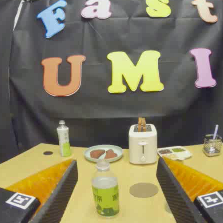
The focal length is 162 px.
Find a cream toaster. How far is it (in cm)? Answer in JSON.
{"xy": [143, 144], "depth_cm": 62.2}
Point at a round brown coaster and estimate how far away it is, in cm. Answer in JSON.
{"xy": [144, 190], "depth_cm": 42.8}
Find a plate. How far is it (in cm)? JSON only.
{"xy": [87, 156], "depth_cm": 72.2}
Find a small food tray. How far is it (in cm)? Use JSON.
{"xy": [176, 153], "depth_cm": 70.0}
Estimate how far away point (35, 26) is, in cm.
104.3
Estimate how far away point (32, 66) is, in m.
1.01
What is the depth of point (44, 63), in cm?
103.2
